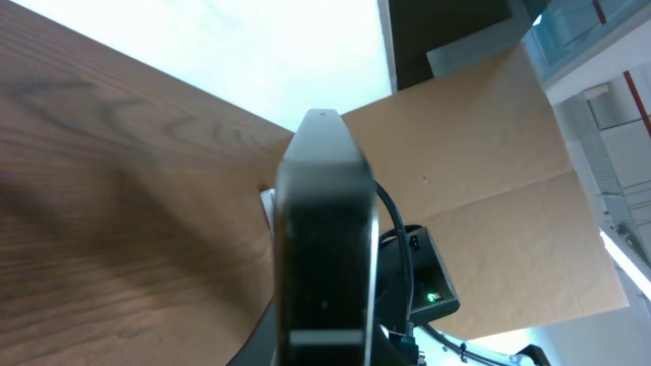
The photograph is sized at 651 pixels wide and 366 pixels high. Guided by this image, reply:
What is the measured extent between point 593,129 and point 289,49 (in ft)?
10.117

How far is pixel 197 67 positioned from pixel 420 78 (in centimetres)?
72.8

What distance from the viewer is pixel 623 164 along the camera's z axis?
262.0 cm

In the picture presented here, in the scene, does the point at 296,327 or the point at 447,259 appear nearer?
the point at 296,327

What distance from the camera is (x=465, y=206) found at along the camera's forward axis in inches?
39.43

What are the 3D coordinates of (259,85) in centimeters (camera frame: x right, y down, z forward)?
(-14.9, -21.2, 71.7)

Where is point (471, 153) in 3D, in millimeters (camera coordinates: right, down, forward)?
(434, -93, 1000)

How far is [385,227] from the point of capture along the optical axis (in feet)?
3.390

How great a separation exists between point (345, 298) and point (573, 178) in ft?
3.647

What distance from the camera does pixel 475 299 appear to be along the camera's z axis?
3.233 feet

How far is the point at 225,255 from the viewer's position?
532 millimetres

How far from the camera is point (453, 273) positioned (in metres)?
1.006

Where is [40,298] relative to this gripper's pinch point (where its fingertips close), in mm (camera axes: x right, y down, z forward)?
(-234, 60, 171)

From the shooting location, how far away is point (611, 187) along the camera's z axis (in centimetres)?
270.5

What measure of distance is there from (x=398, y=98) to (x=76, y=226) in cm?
94.3

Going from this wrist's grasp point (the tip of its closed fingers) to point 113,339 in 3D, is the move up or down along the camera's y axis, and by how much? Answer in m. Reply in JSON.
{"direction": "down", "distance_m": 0.115}

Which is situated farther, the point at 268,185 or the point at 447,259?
the point at 447,259

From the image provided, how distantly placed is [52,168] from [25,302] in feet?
0.407

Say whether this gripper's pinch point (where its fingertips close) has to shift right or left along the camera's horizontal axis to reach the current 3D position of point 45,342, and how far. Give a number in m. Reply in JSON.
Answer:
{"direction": "left", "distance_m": 0.224}

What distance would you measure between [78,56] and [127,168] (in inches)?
5.55

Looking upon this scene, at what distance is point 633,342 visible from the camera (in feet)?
7.931

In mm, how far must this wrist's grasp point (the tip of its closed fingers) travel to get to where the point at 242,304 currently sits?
483

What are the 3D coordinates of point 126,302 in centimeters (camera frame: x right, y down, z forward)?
(-20.8, 12.3, 33.8)

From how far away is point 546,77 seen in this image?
189.2 centimetres

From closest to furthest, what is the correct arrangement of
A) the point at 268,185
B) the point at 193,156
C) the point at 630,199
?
1. the point at 193,156
2. the point at 268,185
3. the point at 630,199

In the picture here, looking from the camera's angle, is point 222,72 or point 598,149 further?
point 598,149

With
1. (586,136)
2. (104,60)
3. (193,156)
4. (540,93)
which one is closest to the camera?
(104,60)
